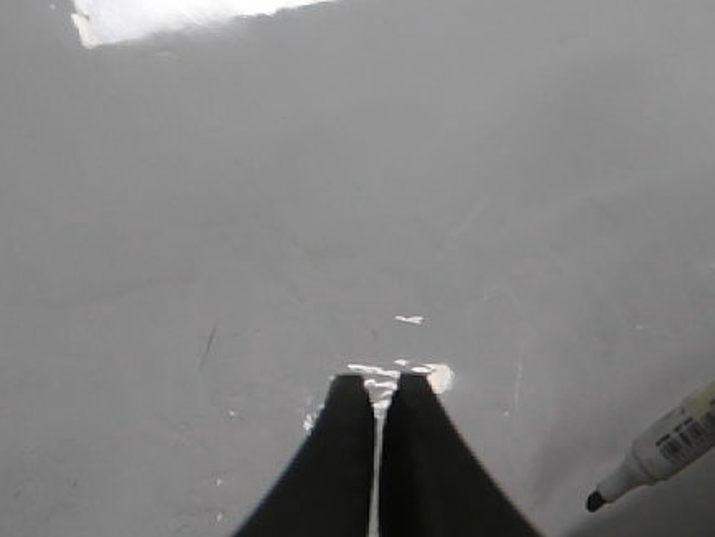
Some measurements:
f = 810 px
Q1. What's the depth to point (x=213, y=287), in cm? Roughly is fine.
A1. About 27cm.

